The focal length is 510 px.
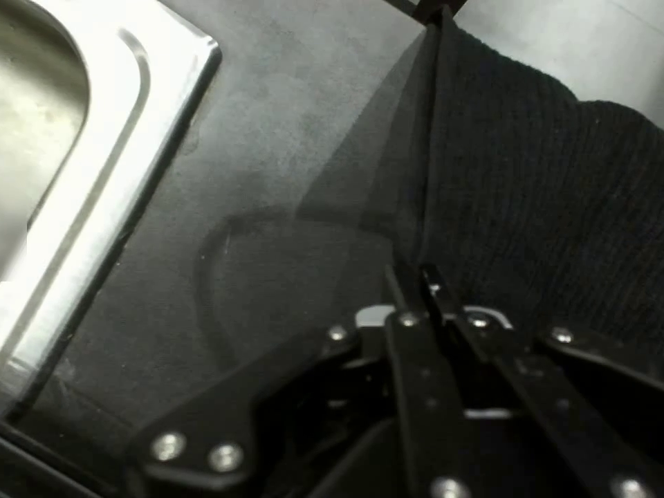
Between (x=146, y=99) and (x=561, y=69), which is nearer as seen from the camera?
(x=146, y=99)

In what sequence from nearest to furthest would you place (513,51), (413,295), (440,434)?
(440,434), (413,295), (513,51)

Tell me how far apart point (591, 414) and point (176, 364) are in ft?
0.730

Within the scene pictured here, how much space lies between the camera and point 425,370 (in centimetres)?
10.0

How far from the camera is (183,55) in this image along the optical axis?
0.256 m

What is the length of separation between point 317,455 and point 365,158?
179 millimetres

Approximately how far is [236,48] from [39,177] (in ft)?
0.708

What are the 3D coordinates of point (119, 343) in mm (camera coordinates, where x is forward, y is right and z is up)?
(266, -112, -50)

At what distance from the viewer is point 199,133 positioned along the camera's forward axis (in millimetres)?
262

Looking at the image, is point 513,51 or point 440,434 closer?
point 440,434

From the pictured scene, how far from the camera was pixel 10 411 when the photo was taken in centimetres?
26.2

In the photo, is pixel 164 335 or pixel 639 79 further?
pixel 639 79

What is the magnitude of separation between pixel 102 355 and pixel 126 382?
0.019 meters

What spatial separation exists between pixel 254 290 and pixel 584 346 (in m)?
0.180

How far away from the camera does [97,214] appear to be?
0.851ft

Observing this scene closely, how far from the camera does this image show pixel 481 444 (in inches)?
3.14

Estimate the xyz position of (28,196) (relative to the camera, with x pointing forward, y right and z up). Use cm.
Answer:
(38.1, -23.0, 4.0)

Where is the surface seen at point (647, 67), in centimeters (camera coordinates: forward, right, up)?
(116.5, 71.9, 41.4)

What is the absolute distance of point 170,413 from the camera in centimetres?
9.2

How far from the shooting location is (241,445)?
0.086 m

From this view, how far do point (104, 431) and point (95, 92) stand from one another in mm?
177

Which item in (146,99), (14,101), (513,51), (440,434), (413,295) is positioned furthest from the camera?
(513,51)

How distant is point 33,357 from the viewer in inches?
10.30
